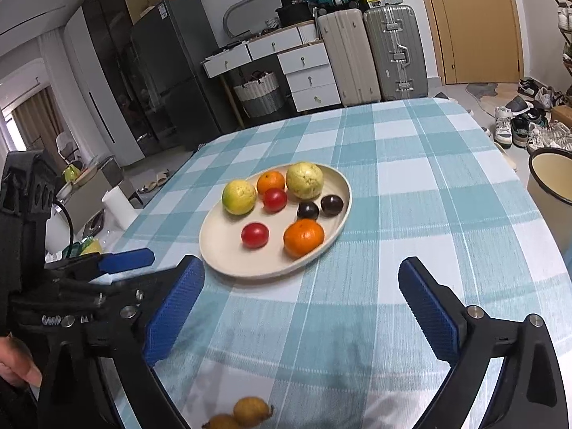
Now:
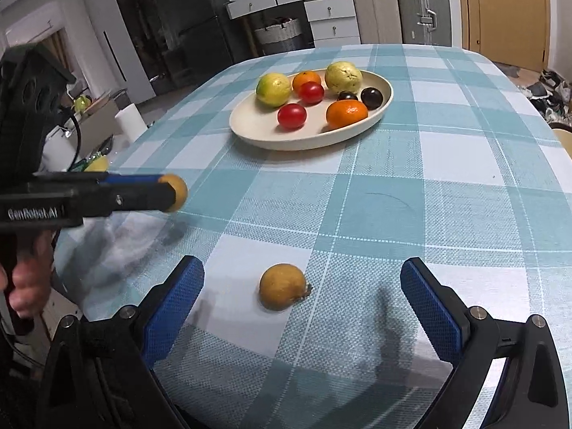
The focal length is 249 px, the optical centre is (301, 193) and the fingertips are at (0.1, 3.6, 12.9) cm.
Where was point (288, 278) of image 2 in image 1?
[253, 409]
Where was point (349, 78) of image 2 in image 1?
[309, 183]
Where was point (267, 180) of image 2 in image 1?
[237, 307]
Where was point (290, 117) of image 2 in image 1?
[253, 237]
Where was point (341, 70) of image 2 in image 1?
[300, 176]
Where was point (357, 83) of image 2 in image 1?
[317, 186]
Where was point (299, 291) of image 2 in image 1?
[263, 416]
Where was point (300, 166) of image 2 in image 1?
[265, 290]
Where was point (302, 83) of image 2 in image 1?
[265, 189]
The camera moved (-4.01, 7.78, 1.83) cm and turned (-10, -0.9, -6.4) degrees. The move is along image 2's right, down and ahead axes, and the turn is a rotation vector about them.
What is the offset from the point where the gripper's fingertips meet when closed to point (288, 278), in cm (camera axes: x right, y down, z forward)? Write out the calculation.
In image 1: (253, 409)
Lens distortion: too large to triangulate
Depth ≈ 12.7 cm
Right of the camera ≈ -0.7 cm
Down from the camera ≈ 4.5 cm
Offset = (right, down, depth) - fingertips = (-0.7, 4.5, 12.7) - (0.1, 3.6, 12.9) = (-0.8, 0.9, -0.2) cm
Would the fingertips close on that exact spot? yes
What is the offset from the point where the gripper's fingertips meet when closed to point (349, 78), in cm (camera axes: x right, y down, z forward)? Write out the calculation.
In image 1: (309, 183)
Lens distortion: too large to triangulate
Depth ≈ 27.6 cm
Right of the camera ≈ 5.8 cm
Down from the camera ≈ -13.9 cm
Offset = (right, down, depth) - fingertips = (5.8, -13.9, 27.6) - (0.1, 3.6, 12.9) = (5.7, -17.5, 14.7) cm
Would the fingertips close on that exact spot? no
